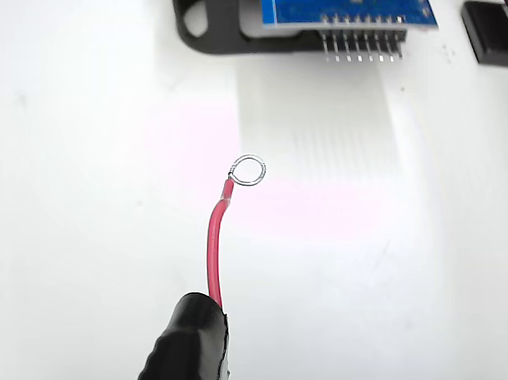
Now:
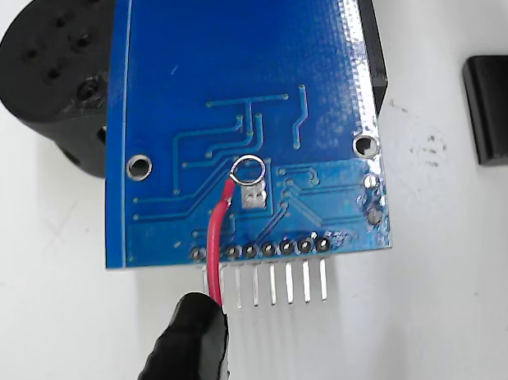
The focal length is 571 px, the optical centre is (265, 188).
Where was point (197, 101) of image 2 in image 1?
out of view
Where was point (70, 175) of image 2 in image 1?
[185, 53]
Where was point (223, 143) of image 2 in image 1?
out of view
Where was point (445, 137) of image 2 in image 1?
[453, 47]
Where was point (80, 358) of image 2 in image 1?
[183, 171]
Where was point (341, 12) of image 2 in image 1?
out of view
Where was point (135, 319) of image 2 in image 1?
[235, 140]
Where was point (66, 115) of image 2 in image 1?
out of view
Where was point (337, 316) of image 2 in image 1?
[391, 140]
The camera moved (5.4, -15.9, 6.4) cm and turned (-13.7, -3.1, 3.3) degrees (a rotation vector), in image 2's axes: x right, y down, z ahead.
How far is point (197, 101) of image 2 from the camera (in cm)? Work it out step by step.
Match in image 1: out of view, so can't triangulate
Estimated depth ≈ 17.6 cm
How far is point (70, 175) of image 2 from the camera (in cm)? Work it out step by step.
Match in image 1: (185, 53)
Lens distortion: too large to triangulate
Estimated depth ≈ 26.1 cm
